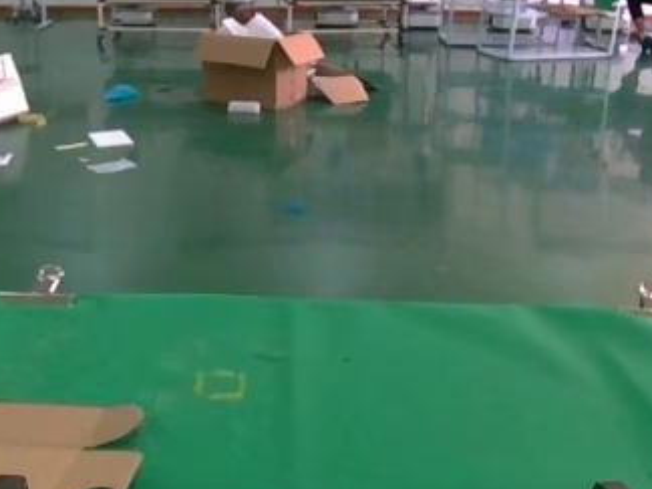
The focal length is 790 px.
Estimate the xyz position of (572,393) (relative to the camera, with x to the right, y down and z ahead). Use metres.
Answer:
(0.193, 0.116, 0.653)

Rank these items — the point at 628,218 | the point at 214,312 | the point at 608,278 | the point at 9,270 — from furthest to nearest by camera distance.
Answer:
the point at 628,218, the point at 608,278, the point at 9,270, the point at 214,312

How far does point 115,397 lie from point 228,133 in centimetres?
376.3

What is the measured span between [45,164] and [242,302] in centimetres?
323.1

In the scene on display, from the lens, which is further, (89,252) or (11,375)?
(89,252)

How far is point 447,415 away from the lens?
619 millimetres

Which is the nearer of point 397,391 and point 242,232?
point 397,391

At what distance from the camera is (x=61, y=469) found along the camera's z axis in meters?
0.516

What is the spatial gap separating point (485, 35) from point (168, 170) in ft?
14.198

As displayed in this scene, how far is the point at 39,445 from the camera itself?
1.811ft

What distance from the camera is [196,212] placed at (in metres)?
3.264

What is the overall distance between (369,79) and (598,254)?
2.877m

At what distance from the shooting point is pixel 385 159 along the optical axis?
4019 mm

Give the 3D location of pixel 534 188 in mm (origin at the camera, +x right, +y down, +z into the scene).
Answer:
(968, -270, 3770)

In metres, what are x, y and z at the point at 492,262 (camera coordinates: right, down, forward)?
(0.609, 0.061, 3.002)

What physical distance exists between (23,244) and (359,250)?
1.256m

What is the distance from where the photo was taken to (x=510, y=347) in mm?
716

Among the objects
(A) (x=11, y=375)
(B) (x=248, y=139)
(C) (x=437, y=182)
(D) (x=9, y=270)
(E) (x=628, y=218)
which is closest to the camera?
(A) (x=11, y=375)

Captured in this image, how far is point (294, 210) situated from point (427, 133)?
144.0cm

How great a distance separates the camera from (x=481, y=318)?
762mm

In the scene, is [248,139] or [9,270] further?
[248,139]

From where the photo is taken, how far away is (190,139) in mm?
4172

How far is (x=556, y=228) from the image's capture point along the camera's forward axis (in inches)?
131.94
